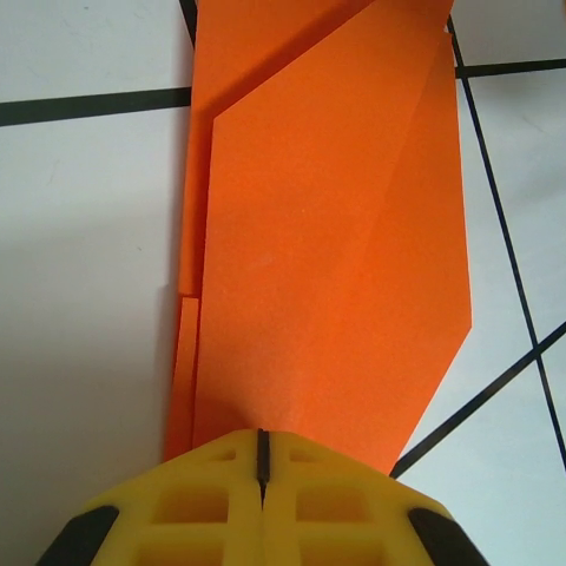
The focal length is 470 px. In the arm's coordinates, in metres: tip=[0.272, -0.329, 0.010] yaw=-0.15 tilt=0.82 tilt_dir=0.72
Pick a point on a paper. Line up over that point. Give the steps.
Paper: pixel (329, 260)
Spot straight below the gripper: (251, 451)
Gap right in the image ≈ 0.019 m
Gap up in the image ≈ 0.041 m
Image right, in the arm's axes = (cos(yaw), sin(yaw)) = (cos(-0.15), sin(-0.15)) = (0.989, -0.149)
Image up, in the arm's axes = (-sin(yaw), cos(yaw)) = (0.149, 0.989)
Move = gap right * image right + gap up * image up = 0.019 * (0.989, -0.149) + 0.041 * (0.149, 0.989) = (0.025, 0.038) m
Target = tip + move = (0.272, -0.329) + (0.025, 0.038) = (0.297, -0.291) m
Length of the move = sqrt(0.025^2 + 0.038^2) = 0.045 m
Lined up already (within 0.02 m)? 0.045 >= 0.02, so no
